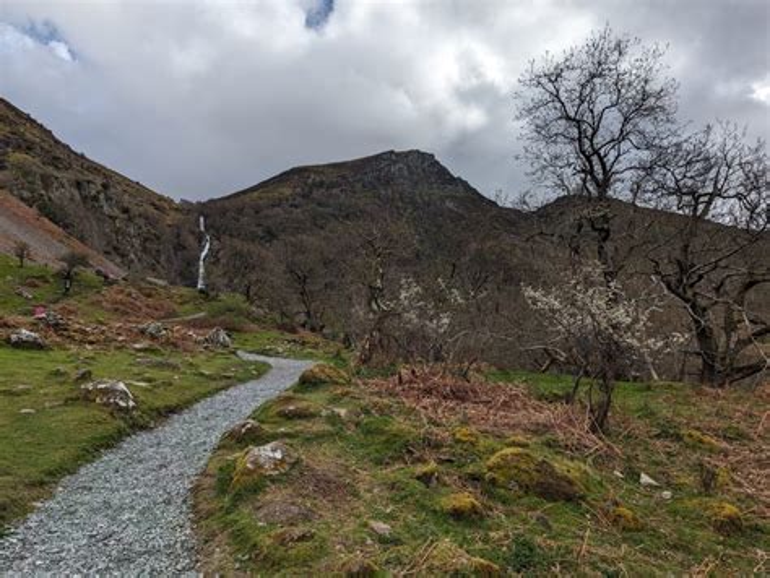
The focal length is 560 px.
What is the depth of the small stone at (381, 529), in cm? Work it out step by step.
Edge pixels: (367, 522), (391, 533)
Physical size ≈ 34.0 cm
Size in pixels = sqrt((391 - 367)^2 + (533 - 522)^2) = 26 px
Distance = focal length * physical size / size in pixels = 560 * 34.0 / 26 = 732.3 cm
